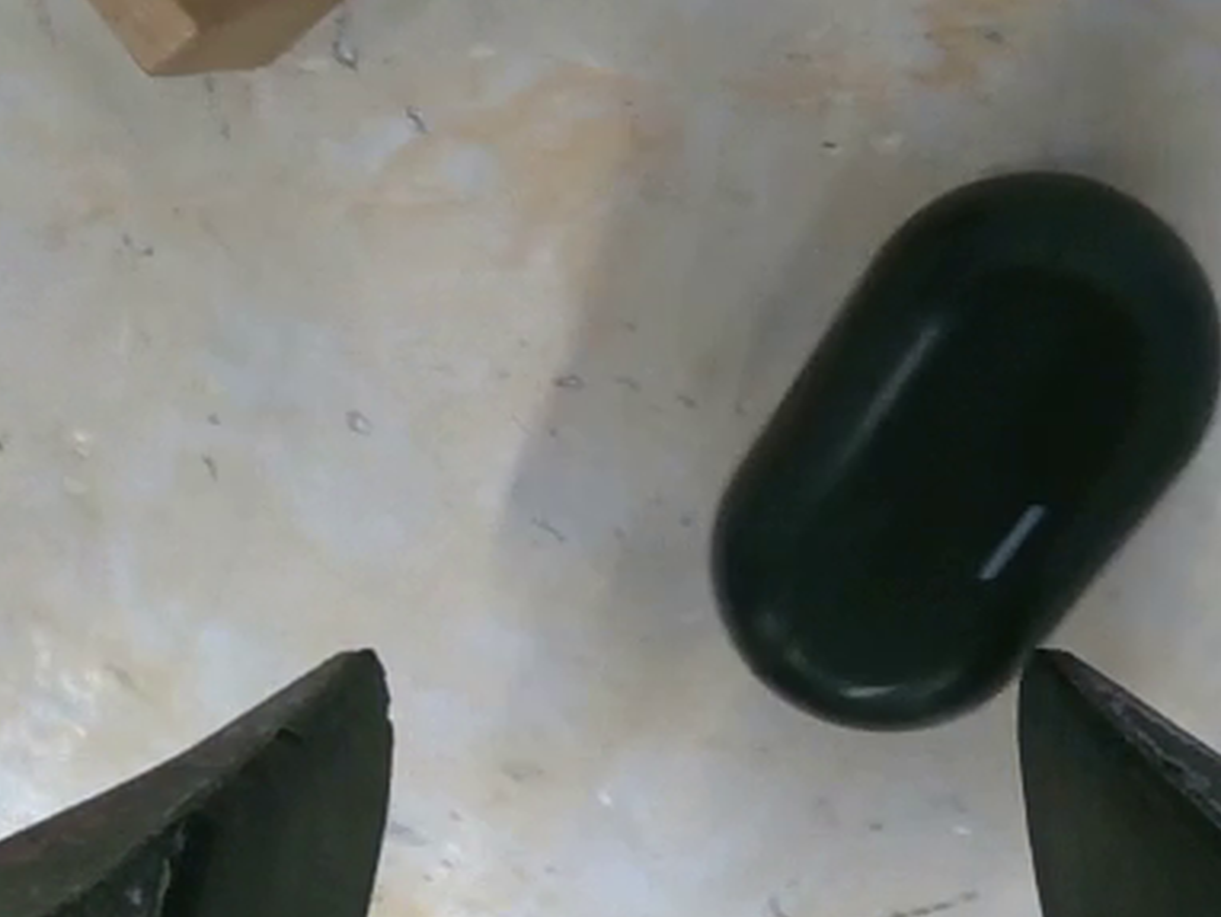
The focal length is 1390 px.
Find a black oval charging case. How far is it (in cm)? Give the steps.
Pixel: (982, 436)
Edge pixels: (777, 690), (1145, 212)
Size in the image = √((1145 − 777)² + (690 − 212)²) = 603 px
Physical size ≈ 6.4 cm
Distance from the camera = focal length × physical size ÷ size in the image = 1390 × 6.4 ÷ 603 = 14.8 cm
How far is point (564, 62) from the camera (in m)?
0.157
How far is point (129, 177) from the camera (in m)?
0.170
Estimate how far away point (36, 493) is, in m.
0.188
